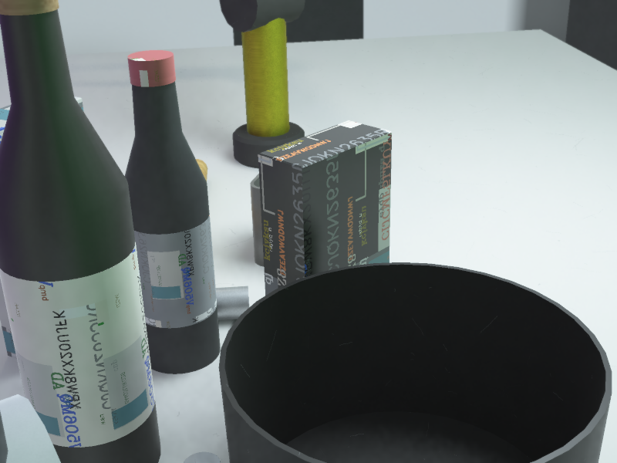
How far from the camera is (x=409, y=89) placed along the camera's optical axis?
4.244 ft

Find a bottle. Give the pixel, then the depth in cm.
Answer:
(170,224), 57.1 cm

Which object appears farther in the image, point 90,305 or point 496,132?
point 496,132

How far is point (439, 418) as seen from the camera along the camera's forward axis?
56.2 cm

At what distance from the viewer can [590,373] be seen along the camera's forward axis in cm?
44.6

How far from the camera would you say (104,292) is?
45.6cm

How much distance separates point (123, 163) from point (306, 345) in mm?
573

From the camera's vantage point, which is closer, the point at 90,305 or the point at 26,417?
the point at 26,417

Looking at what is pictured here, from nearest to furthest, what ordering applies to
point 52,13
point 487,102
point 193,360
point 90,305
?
point 52,13, point 90,305, point 193,360, point 487,102

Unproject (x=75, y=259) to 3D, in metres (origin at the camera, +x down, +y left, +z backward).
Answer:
(0.015, 0.122, -0.440)

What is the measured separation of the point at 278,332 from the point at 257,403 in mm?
44

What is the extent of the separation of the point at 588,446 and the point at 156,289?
1.055ft

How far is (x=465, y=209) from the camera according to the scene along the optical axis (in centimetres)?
88.1

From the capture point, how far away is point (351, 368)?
1.811 ft

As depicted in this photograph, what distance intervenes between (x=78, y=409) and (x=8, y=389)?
160 mm

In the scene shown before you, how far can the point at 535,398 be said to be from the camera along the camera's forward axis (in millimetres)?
508

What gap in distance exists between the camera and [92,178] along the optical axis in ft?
1.44

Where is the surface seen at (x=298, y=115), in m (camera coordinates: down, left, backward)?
(-0.165, 0.014, -1.190)
